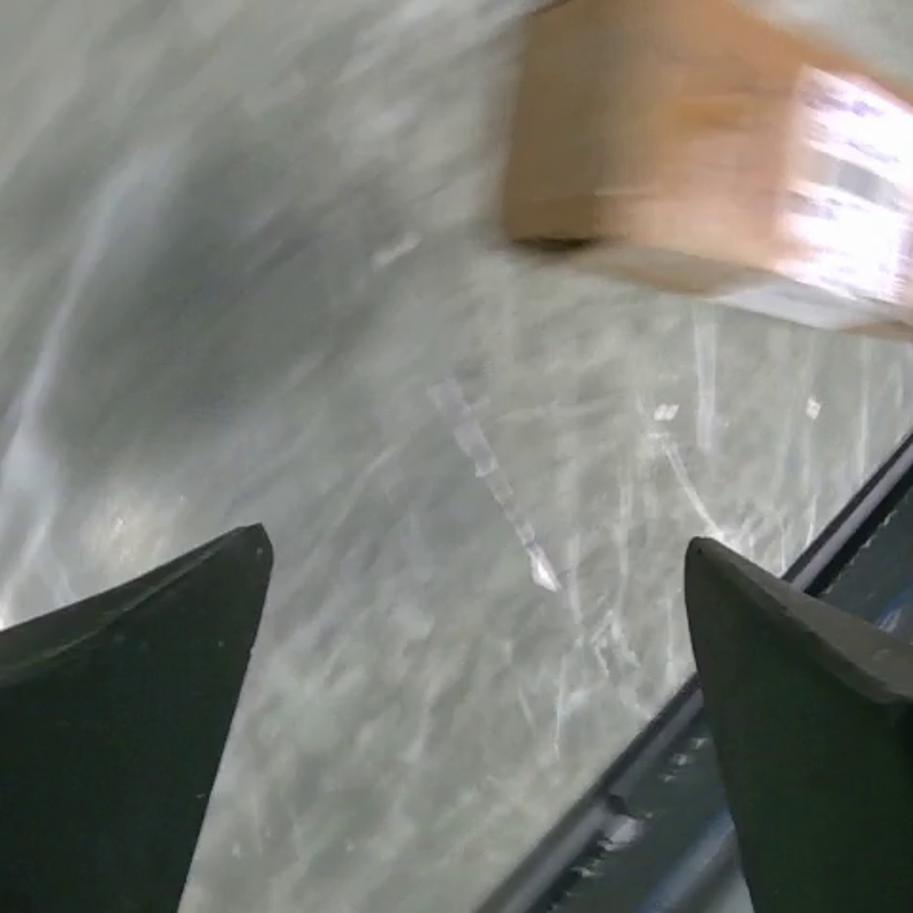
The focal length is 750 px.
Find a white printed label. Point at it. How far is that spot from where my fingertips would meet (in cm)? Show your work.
Where the fingertips would meet: at (473, 550), depth ≈ 14.9 cm
White printed label: at (872, 162), depth ≈ 25.6 cm
Ahead = object depth − fingertip depth = 25.6 − 14.9 = 10.7 cm
Right of the fingertips ≈ 13.4 cm
Down from the fingertips ≈ -12.1 cm
Total distance = √(ahead² + right² + down²) = √(10.7² + 13.4² + (-12.1)²) = 21.0 cm
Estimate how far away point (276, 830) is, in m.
0.26
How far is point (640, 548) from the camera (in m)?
0.33
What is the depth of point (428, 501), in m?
0.27
